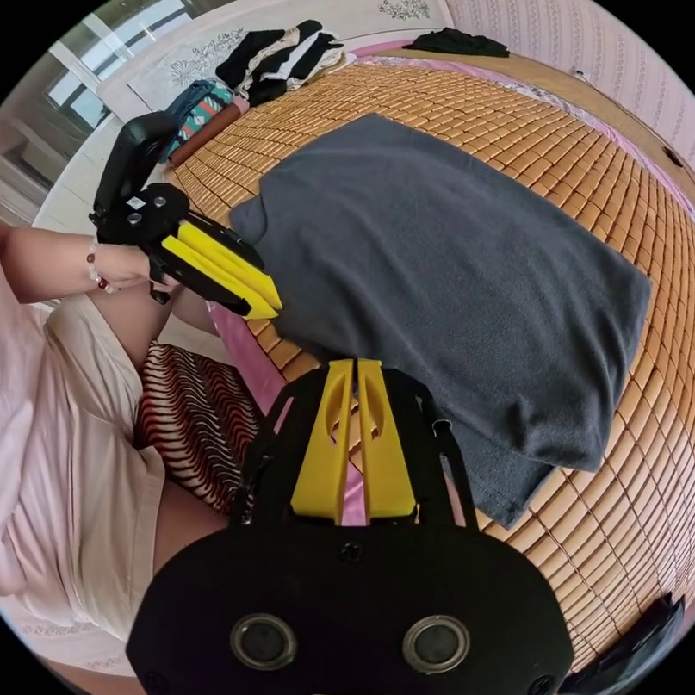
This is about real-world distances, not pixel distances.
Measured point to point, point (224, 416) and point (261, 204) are fourteen inches apart.
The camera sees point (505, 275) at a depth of eight inches.
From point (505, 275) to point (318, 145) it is fifteen inches.
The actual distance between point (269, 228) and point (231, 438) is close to thirteen inches.
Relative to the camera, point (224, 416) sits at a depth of fifteen inches.
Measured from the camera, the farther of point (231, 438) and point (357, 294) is point (231, 438).
